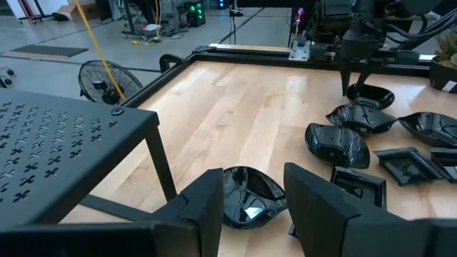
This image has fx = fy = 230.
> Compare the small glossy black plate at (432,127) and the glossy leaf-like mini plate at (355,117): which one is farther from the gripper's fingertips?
The small glossy black plate
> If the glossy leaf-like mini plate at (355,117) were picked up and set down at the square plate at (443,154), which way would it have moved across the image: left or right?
Right
